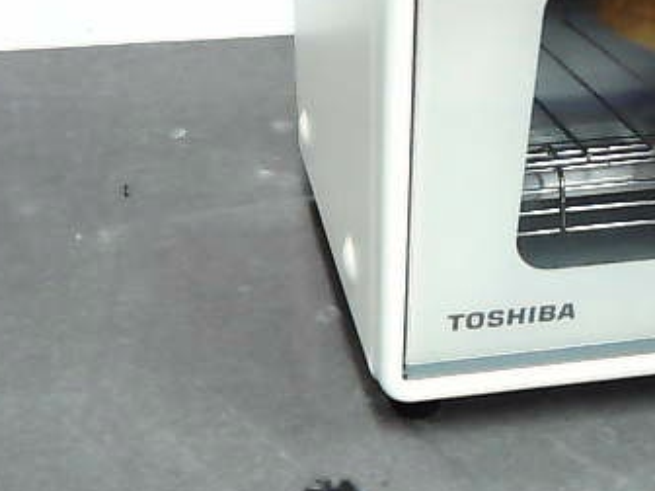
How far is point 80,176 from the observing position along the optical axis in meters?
0.490

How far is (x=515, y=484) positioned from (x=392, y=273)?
83 mm

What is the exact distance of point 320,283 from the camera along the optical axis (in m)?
0.389

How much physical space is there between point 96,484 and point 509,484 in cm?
13.5

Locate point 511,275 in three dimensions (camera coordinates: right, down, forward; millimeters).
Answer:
(55, 9, 266)

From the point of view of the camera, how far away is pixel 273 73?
63.0 cm

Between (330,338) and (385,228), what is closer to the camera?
(385,228)

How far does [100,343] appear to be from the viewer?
0.353m

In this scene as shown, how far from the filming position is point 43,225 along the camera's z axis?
0.442 meters

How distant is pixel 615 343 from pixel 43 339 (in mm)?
219

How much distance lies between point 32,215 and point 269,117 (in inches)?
6.62

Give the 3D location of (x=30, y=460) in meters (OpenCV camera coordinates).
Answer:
(-0.101, 0.073, 0.295)

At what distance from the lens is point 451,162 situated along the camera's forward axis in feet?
0.809

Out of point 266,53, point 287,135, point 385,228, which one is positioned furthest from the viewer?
point 266,53

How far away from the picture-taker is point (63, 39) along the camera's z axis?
68.5 cm

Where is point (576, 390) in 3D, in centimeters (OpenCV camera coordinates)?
(9.1, 5.3, 32.1)

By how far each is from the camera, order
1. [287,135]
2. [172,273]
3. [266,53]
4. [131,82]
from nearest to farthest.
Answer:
[172,273] → [287,135] → [131,82] → [266,53]

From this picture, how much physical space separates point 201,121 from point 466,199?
0.330 meters

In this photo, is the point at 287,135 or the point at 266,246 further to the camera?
the point at 287,135

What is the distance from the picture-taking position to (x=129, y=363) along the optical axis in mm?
342

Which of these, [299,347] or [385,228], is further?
[299,347]

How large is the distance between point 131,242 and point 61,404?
0.393 feet

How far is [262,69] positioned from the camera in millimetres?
639
